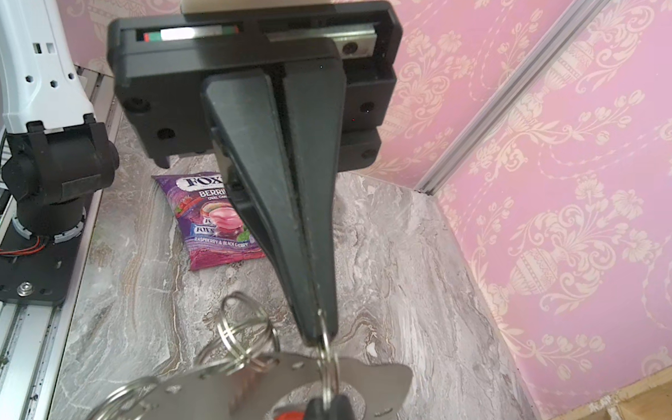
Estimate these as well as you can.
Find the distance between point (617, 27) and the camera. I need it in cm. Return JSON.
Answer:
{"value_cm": 71.0}
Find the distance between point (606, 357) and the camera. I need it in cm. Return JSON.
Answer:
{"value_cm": 63.7}
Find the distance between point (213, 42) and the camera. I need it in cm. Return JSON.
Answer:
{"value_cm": 12.5}
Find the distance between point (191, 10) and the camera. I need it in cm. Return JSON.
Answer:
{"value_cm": 13.5}
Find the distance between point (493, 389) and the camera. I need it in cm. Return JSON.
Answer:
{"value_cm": 66.6}
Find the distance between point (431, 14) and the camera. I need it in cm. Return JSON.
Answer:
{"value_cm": 70.7}
